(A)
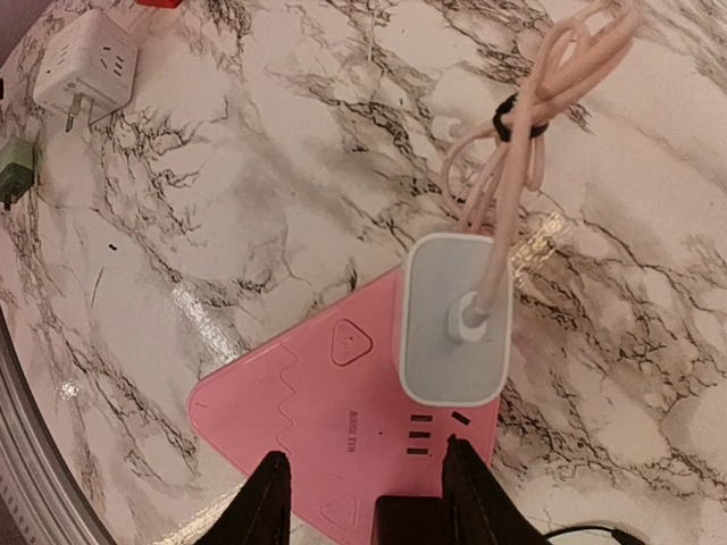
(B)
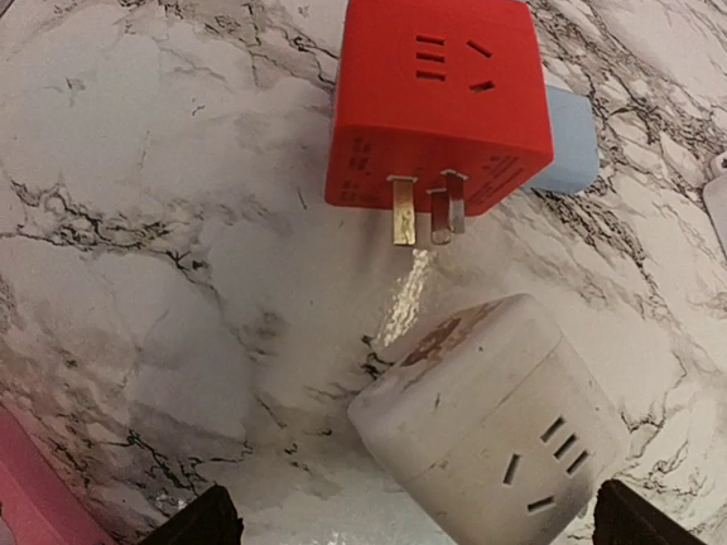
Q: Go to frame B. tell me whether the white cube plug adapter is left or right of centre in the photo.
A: right
